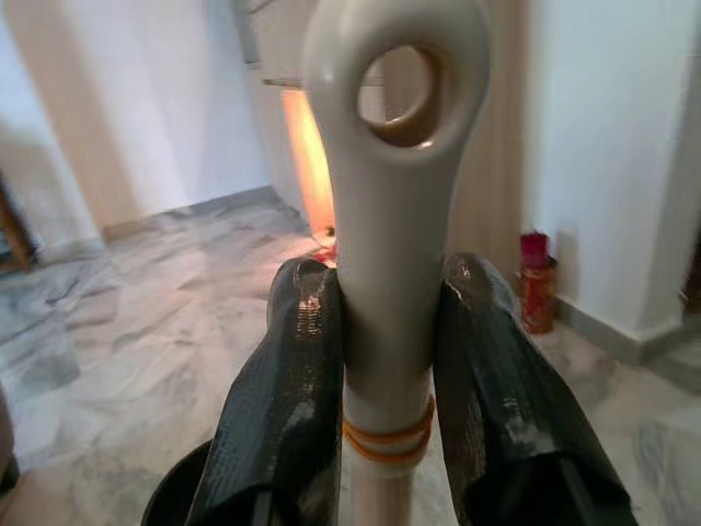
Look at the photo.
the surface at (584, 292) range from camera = 114.0 cm
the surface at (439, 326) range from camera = 8.4 cm
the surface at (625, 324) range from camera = 104.9 cm
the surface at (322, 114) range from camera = 6.5 cm
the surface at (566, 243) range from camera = 115.2 cm
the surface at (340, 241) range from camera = 7.9 cm
